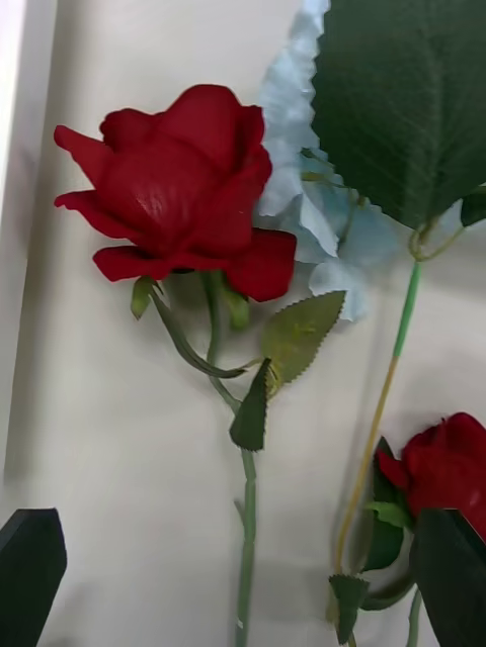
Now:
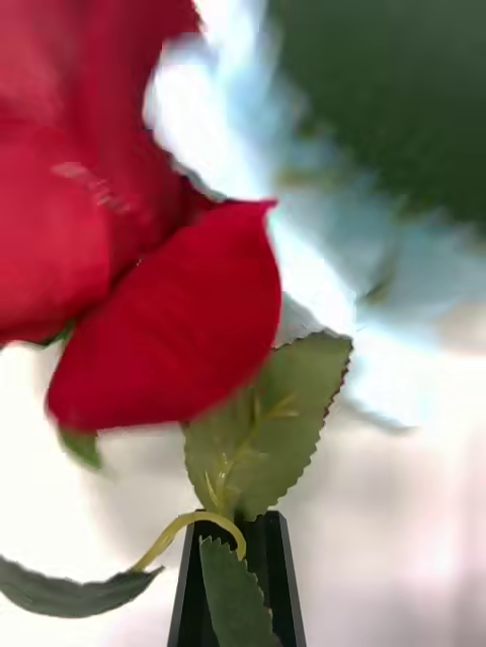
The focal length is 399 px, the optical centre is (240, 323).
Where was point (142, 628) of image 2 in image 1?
[163, 430]
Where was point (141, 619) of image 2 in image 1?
[163, 425]
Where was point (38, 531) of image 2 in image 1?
[106, 359]
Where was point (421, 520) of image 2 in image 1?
[341, 386]
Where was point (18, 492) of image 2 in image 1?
[96, 333]
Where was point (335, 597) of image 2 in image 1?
[284, 426]
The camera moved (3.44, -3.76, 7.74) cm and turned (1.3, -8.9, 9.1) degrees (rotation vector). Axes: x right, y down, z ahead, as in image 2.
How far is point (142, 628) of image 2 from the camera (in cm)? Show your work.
Same point in image 1: (163, 430)
Lens distortion: too large to triangulate
Depth by eye: about 13.0 cm
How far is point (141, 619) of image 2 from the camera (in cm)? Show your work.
Same point in image 1: (163, 425)
Lens distortion: too large to triangulate
Depth by eye: about 13.0 cm
